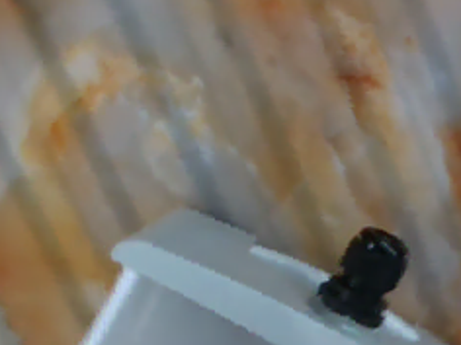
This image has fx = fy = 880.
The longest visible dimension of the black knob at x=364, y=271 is 3.6 cm.
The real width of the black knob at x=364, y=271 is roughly 2.4 cm.
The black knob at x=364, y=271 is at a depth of 34.0 cm.
